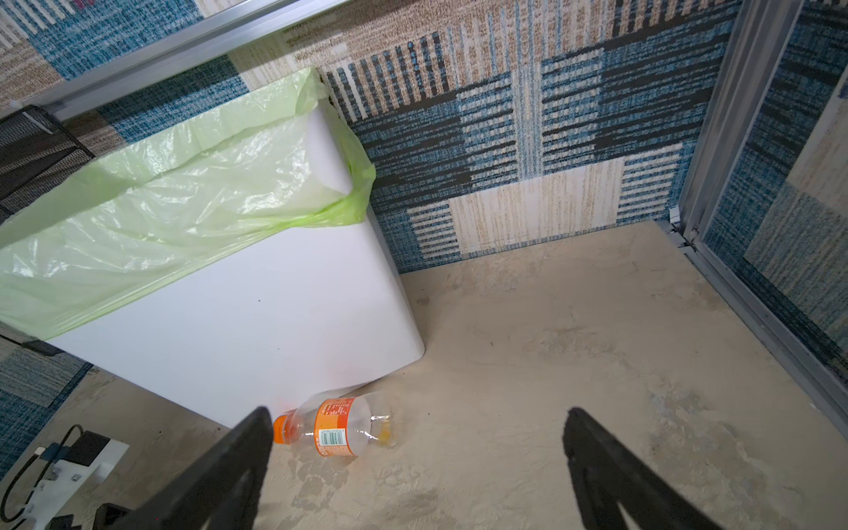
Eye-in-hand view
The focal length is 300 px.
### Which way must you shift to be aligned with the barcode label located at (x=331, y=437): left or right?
left

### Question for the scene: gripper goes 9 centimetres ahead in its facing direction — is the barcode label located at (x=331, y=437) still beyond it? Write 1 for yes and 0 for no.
1

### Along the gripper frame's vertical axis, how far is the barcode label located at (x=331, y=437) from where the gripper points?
down 21.6 centimetres

